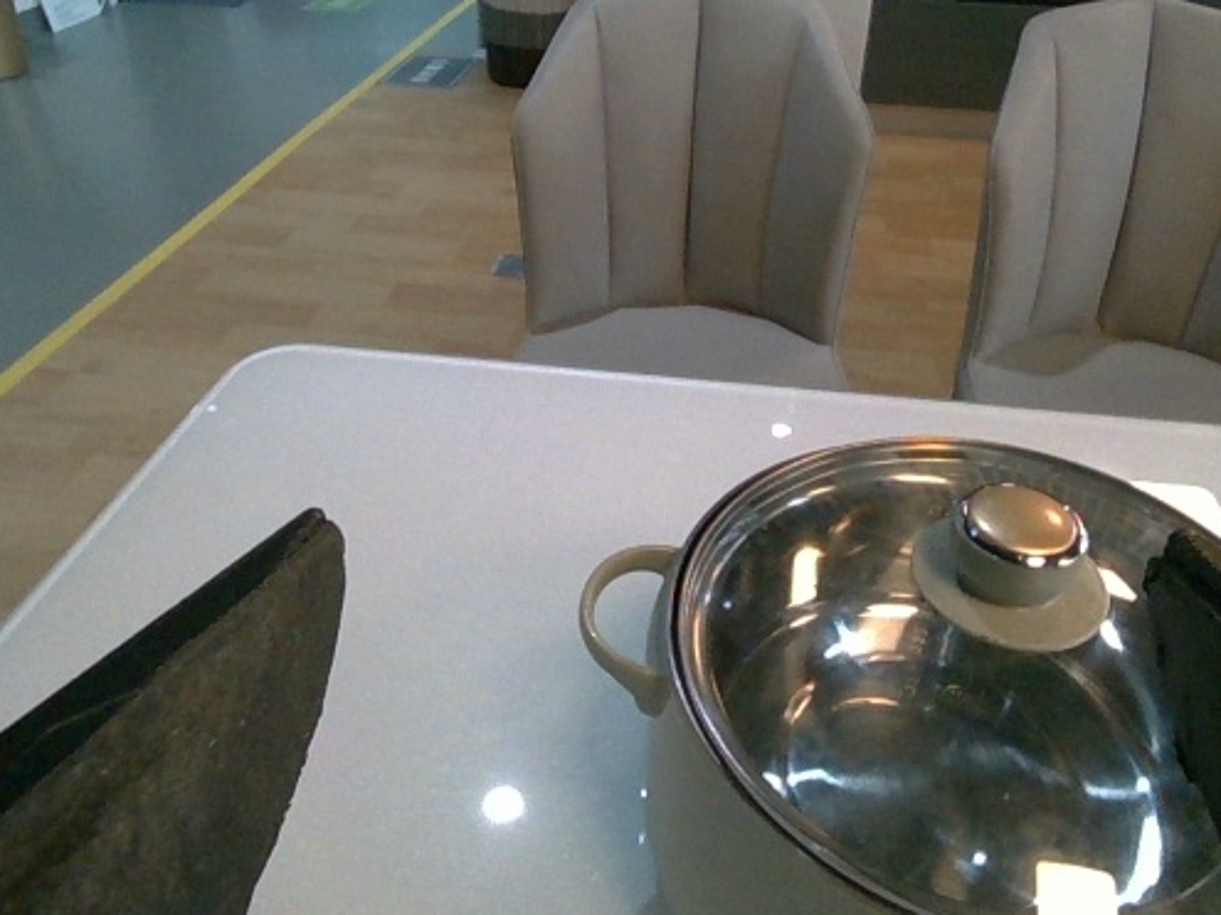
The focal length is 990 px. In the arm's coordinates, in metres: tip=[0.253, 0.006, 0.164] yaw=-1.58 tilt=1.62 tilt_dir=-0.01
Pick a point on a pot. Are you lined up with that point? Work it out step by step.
Pot: at (714, 827)
Going straight down, the gripper lands: below the image
Error right in the image ≈ 0.021 m
Error up in the image ≈ 0.147 m
Image right, in the arm's axes = (cos(yaw), sin(yaw)) = (cos(-1.58), sin(-1.58)) = (-0.009, -1.000)
Image up, in the arm's axes = (-sin(yaw), cos(yaw)) = (1.000, -0.009)
Move = error right × image right + error up × image up = 0.021 × (-0.009, -1.000) + 0.147 × (1.000, -0.009) = (0.147, -0.022) m
Target = tip + move = (0.253, 0.006) + (0.147, -0.022) = (0.400, -0.016) m
Distance to move = √(0.147² + (-0.022)²) = 0.149 m
Lined up (within 0.02 m)? 0.149 ≥ 0.02, so no
